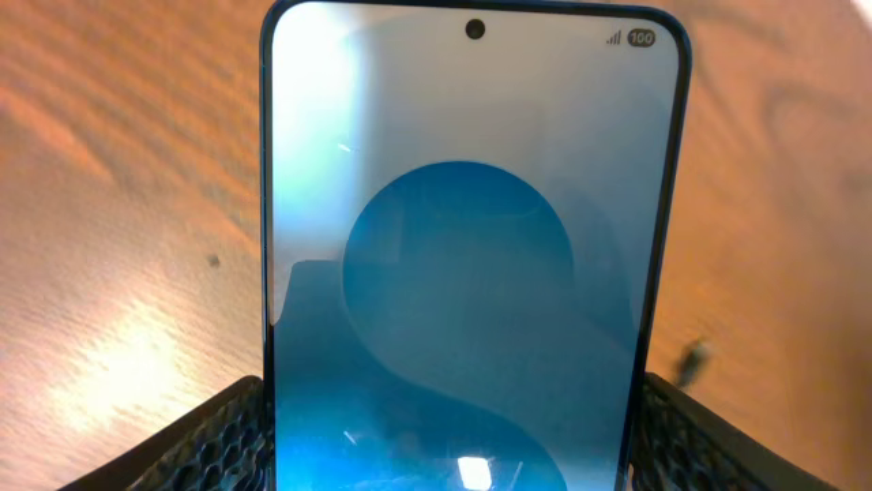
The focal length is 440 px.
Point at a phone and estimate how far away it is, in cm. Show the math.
Pixel: (470, 120)
Edges: (263, 245), (662, 245)
Size in pixels = 662 - 263 = 399 px
True size ≈ 7.2 cm
Distance = focal length × true size / size in pixels = 440 × 7.2 / 399 = 7.9 cm
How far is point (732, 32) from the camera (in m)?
0.278
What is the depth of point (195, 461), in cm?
7.0
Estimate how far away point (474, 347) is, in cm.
8.3
